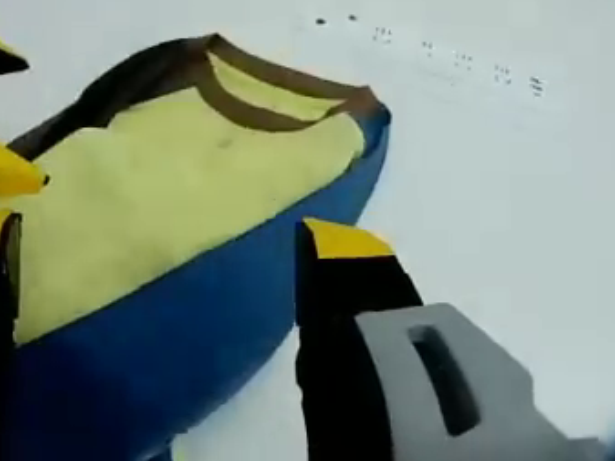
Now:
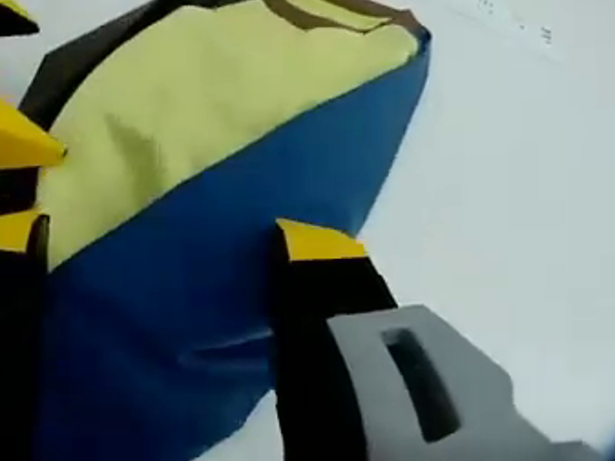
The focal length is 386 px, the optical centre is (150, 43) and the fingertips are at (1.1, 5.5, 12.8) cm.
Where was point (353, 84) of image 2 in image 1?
[287, 203]
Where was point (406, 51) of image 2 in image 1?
[349, 156]
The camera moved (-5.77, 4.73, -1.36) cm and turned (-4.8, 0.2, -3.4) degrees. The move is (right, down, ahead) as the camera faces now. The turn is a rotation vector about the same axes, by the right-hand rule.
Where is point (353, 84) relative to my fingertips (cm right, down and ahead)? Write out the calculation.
Match in image 1: (287, 203)
Lens distortion: too large to triangulate
Depth by eye ≈ 18.3 cm
Right of the camera ≈ 10.7 cm
Down from the camera ≈ 2.2 cm
Offset = (right, down, depth) − fingertips = (10.7, 2.2, 18.3) − (1.1, 5.5, 12.8) = (9.6, -3.3, 5.5) cm
Is that point where the fingertips would close? no
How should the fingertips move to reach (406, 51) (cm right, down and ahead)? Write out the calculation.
Match in image 1: (349, 156)
Lens distortion: too large to triangulate
Depth by eye ≈ 20.3 cm
Right of the camera ≈ 16.0 cm
Down from the camera ≈ 0.5 cm
Offset = (right, down, depth) − fingertips = (16.0, 0.5, 20.3) − (1.1, 5.5, 12.8) = (14.9, -5.0, 7.5) cm
Is that point where the fingertips would close? no
